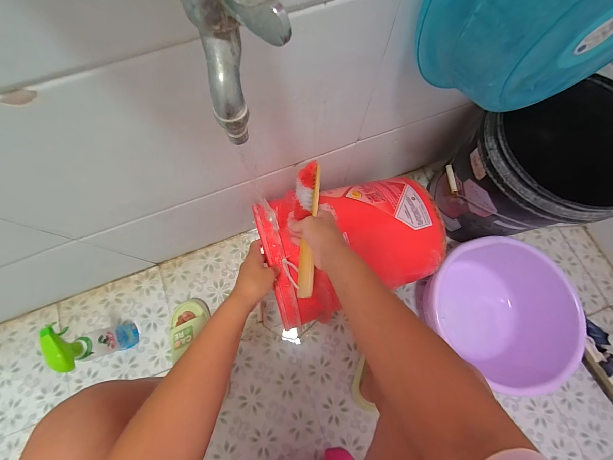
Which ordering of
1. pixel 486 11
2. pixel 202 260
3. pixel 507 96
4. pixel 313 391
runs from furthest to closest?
pixel 202 260, pixel 313 391, pixel 507 96, pixel 486 11

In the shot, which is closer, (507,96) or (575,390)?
(507,96)

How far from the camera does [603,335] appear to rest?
68.9 centimetres

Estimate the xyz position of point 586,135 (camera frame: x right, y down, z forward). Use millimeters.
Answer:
(678, -230, 630)

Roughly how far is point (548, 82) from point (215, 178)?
511 millimetres

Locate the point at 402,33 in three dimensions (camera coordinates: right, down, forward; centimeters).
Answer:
(12.8, -26.1, 34.6)

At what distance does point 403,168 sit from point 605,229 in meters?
0.723

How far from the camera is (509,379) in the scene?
2.330 ft

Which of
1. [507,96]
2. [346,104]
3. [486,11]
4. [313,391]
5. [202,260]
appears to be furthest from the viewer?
[202,260]

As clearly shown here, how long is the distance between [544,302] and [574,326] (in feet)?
0.229

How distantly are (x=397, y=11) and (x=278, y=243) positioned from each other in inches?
14.56

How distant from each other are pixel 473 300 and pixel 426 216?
15.53 inches

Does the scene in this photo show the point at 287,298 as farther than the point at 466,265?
No

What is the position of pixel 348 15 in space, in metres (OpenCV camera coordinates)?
(0.048, -0.248, 0.301)

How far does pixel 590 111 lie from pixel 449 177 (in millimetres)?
328

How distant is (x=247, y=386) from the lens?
71.4cm

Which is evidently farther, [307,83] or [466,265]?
[466,265]

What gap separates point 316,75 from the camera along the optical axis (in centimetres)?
36.3

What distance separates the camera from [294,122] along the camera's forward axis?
0.437 metres

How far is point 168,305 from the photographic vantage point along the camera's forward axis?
2.522ft

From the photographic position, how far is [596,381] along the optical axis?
0.722m

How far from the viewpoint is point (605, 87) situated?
0.560 metres

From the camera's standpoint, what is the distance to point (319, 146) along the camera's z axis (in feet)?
1.750
